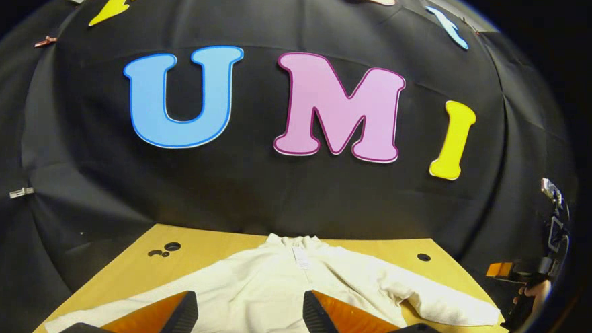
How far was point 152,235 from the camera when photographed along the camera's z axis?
1.884ft

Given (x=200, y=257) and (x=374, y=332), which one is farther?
(x=200, y=257)

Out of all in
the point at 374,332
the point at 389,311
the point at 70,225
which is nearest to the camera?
the point at 374,332

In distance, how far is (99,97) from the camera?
43.3cm

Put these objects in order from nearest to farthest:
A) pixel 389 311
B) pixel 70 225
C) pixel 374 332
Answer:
1. pixel 374 332
2. pixel 389 311
3. pixel 70 225

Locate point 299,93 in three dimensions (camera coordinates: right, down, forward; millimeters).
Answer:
(16, -207, 515)

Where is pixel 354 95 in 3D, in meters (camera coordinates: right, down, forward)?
(0.159, -0.215, 0.528)

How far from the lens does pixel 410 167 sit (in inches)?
23.37

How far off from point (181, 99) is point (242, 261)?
540 mm

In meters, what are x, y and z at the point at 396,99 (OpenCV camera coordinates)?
(0.289, -0.219, 0.535)

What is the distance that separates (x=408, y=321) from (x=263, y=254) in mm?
466

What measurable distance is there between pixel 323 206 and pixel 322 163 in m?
0.158

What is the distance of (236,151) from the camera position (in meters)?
0.557

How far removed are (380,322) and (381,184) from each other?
57.5 centimetres

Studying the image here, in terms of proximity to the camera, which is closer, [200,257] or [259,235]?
[200,257]

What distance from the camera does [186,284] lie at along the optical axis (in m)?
0.389

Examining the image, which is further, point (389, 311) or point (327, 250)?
point (327, 250)

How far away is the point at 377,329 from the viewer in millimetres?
77

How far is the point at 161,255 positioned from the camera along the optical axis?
481 mm

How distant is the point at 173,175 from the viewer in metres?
0.570

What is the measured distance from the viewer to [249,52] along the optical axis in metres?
0.478

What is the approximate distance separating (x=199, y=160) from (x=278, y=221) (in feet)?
1.079

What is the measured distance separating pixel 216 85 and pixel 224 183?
0.314 meters
